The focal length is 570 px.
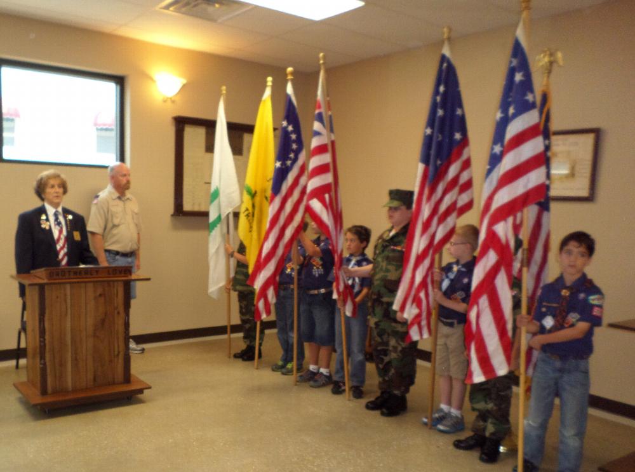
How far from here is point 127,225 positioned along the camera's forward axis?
4.92 metres

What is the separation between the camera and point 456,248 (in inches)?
126

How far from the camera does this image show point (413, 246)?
3.21 meters

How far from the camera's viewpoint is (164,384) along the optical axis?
166 inches

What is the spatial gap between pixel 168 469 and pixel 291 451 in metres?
0.65

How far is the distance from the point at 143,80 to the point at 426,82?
2620 millimetres

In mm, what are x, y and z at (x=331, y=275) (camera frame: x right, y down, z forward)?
(105, 290, 4168)

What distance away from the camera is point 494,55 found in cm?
455

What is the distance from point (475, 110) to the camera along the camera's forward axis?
4707 millimetres

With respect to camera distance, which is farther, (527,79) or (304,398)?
(304,398)

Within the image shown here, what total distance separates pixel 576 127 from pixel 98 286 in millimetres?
3484

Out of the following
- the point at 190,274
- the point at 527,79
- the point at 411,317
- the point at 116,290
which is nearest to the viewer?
the point at 527,79

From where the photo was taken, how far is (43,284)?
3484mm

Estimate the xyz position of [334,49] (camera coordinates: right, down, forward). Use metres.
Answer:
(0.16, -1.77, 5.36)

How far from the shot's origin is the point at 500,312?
8.73 feet

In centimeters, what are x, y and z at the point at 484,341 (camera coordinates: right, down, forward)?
(79, 50, 268)

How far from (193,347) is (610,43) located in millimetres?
4269

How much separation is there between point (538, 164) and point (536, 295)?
0.77 meters

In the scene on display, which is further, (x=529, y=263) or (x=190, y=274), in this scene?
(x=190, y=274)

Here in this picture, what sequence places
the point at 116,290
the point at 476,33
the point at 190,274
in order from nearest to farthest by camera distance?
1. the point at 116,290
2. the point at 476,33
3. the point at 190,274

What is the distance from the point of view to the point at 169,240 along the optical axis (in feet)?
18.2

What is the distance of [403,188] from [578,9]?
6.57 ft

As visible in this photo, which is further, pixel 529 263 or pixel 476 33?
pixel 476 33
